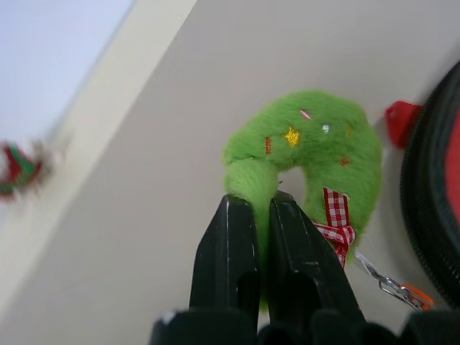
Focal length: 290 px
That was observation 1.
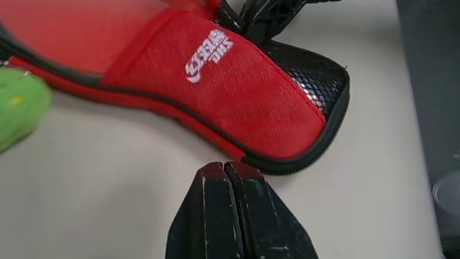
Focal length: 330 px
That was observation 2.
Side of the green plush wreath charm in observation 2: left.
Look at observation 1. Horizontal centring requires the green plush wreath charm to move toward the left.
